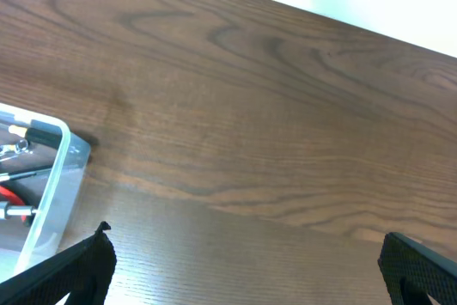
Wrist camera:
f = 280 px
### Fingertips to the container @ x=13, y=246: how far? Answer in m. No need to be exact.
0.41m.

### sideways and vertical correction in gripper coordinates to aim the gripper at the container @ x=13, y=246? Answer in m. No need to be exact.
0.30m left, then 0.19m down.

